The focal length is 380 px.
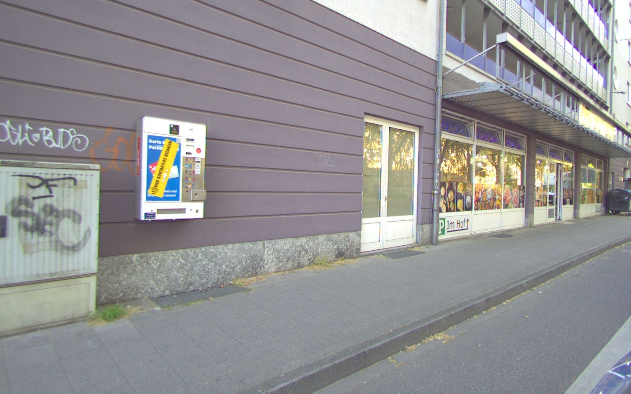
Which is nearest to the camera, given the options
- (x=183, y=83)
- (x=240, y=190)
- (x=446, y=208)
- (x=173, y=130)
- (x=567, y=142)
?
(x=173, y=130)

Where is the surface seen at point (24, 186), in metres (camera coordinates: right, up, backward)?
(-2.39, 0.08, -3.11)

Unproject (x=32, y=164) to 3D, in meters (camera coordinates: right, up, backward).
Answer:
(-2.35, 0.26, -3.14)

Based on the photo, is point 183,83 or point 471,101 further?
point 471,101

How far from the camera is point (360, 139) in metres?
6.41

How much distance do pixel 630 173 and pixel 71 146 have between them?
3460 cm

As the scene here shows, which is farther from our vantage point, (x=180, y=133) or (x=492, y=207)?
(x=492, y=207)

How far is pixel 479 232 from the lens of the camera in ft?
32.4

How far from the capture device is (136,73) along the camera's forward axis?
3.95 meters

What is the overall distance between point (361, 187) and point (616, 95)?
22.7 metres

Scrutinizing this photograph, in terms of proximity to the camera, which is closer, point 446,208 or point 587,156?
point 446,208

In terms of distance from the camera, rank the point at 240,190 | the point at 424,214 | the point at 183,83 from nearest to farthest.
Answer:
the point at 183,83 < the point at 240,190 < the point at 424,214

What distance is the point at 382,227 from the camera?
716cm

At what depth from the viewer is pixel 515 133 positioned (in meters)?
11.9

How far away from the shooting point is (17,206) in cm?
306

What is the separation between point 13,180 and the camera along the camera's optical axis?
305 cm

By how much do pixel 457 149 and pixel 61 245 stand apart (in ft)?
56.6

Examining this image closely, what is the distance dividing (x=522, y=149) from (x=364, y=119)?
8.12m

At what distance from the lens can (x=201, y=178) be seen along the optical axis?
13.8 ft

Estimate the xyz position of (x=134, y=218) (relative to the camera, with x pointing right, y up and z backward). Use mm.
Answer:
(-1913, -221, -4001)

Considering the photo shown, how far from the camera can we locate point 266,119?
16.8ft

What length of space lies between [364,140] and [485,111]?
4.90 metres

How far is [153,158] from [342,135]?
3.16 metres
